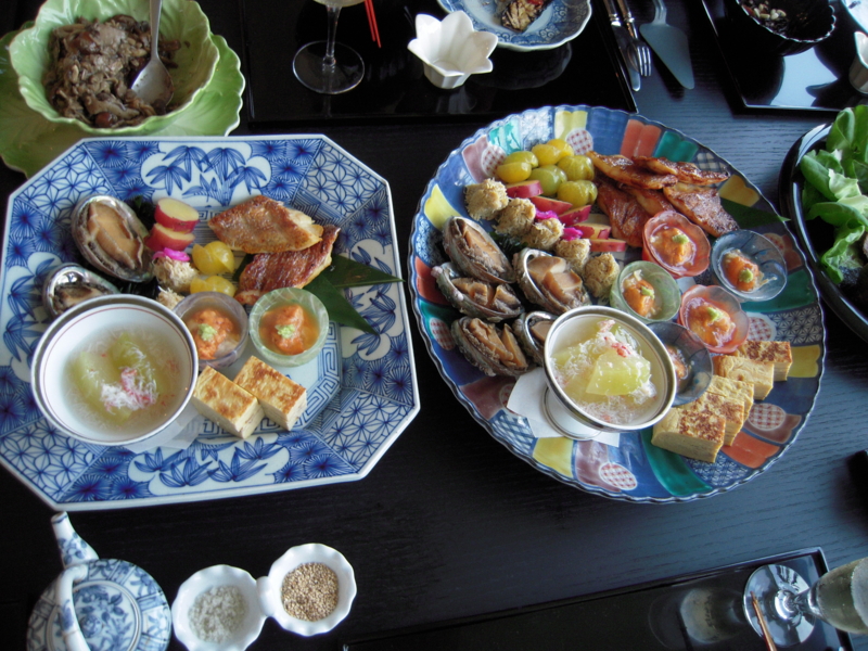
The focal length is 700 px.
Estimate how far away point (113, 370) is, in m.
0.484
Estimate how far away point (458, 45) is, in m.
0.742
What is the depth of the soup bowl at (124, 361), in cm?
51.9
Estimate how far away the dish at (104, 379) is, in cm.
51.9
